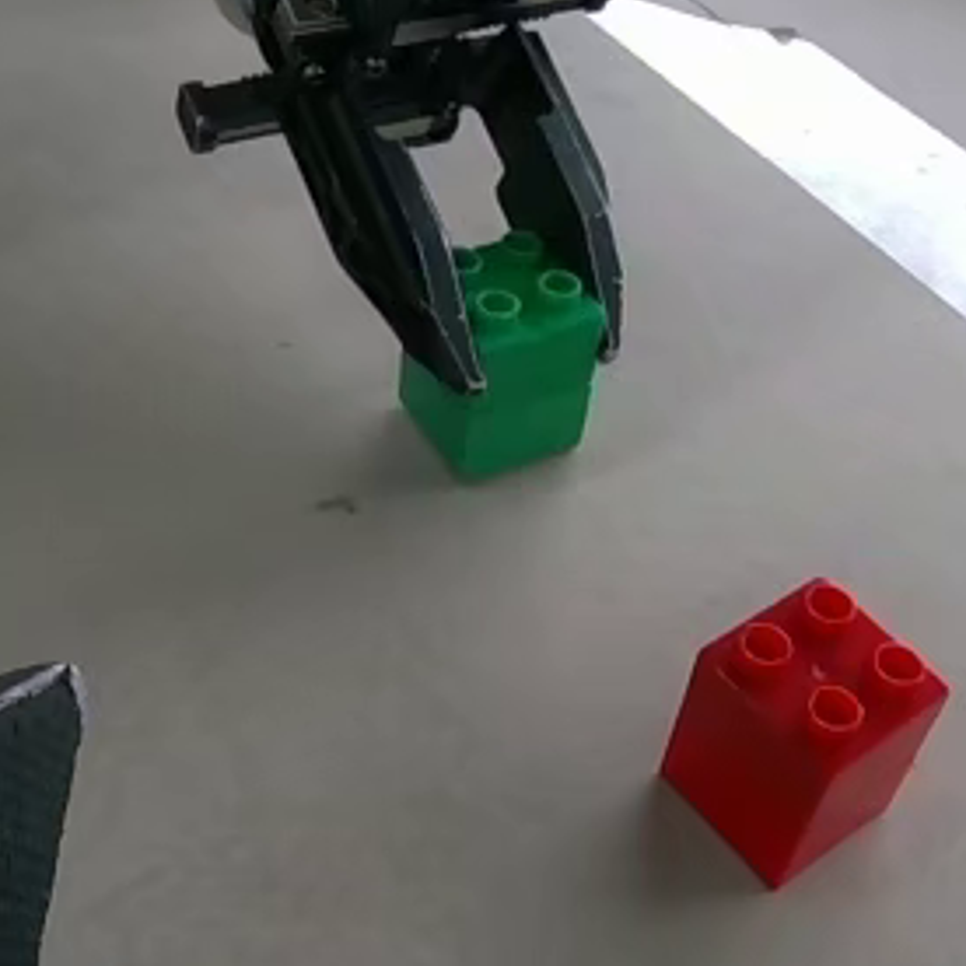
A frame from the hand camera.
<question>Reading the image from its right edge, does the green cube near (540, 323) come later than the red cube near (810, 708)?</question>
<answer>Yes</answer>
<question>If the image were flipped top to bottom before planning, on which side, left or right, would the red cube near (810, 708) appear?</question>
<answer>Right</answer>
